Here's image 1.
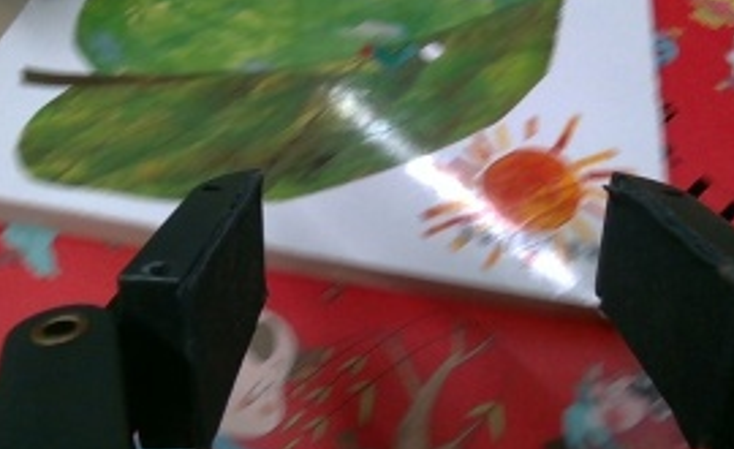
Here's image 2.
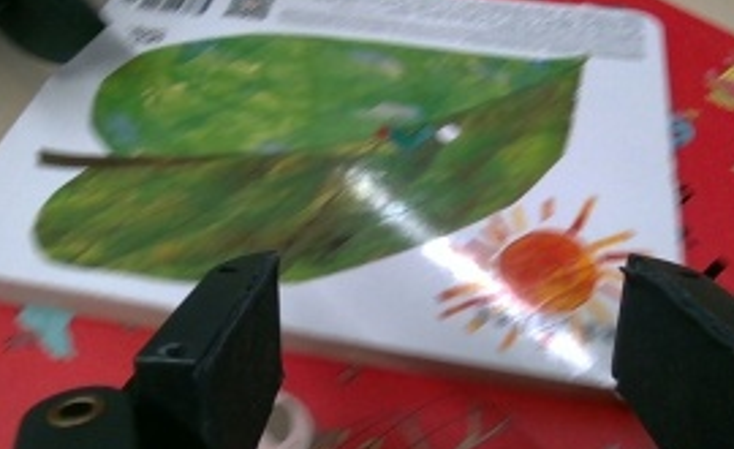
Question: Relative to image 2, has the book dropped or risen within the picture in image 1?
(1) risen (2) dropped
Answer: (1)

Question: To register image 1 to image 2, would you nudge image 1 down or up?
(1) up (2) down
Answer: (2)

